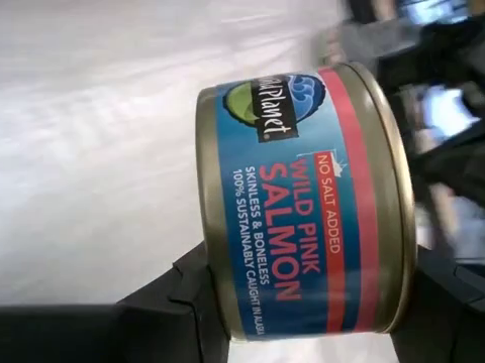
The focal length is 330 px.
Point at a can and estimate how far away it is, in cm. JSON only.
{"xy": [304, 180], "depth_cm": 7.0}
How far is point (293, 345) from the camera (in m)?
0.315
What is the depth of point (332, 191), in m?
0.070
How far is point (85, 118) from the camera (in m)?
0.209
